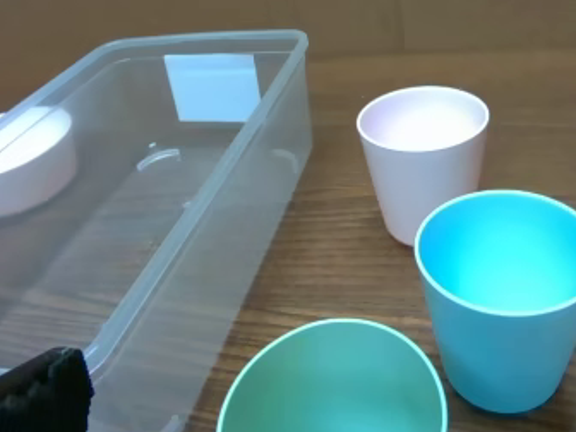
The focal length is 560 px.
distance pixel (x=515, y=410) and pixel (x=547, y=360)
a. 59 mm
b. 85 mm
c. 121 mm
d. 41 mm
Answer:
d
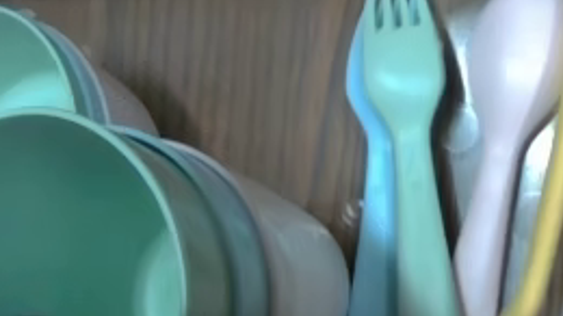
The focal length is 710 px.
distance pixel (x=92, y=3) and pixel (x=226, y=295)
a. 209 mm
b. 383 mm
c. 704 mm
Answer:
a
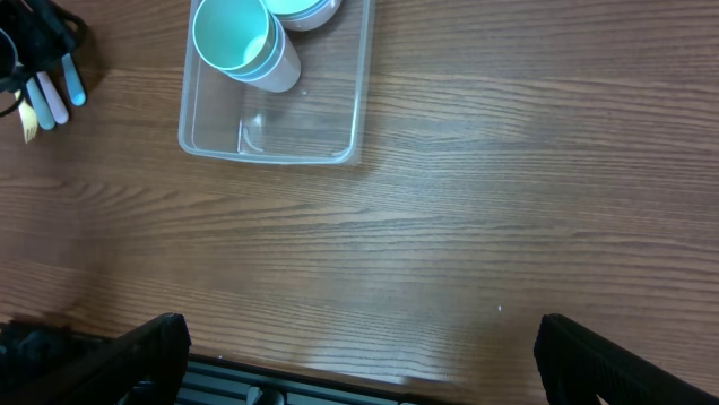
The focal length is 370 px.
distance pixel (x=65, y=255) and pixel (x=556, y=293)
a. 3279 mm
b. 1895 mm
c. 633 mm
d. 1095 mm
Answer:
c
